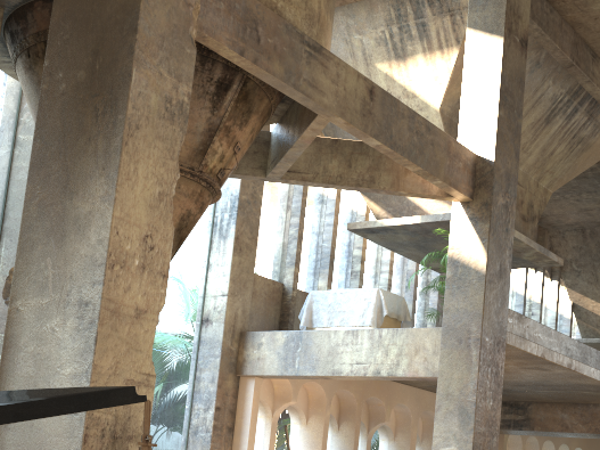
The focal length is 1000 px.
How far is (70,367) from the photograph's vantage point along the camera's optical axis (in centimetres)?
727

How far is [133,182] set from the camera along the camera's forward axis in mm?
7605

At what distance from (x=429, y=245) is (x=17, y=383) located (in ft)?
37.2

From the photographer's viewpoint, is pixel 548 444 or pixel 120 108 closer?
pixel 120 108

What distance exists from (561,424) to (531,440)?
15.3 ft

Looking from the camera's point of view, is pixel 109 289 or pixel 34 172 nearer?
pixel 109 289

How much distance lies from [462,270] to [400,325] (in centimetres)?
272

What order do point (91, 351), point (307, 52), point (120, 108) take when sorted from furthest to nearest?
point (307, 52), point (120, 108), point (91, 351)

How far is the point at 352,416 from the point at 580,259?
1025 cm

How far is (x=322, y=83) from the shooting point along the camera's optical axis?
11.1 m

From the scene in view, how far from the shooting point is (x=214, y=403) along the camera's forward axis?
15552 millimetres

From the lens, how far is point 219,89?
11016mm

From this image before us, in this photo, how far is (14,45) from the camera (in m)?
11.4

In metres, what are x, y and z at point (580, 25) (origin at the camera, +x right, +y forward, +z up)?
(4.50, 16.38, 3.16)

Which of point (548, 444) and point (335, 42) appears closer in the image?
point (335, 42)

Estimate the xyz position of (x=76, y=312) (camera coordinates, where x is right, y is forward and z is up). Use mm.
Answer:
(-1635, 7383, -648)

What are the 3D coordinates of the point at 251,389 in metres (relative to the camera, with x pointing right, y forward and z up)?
(-0.78, 15.84, -2.62)

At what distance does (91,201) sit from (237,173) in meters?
6.15

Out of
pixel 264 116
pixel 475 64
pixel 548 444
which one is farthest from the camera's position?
pixel 548 444

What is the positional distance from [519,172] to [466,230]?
535cm

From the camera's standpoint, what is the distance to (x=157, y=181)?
780 cm

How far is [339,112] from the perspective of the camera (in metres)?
11.3

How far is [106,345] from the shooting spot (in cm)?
724
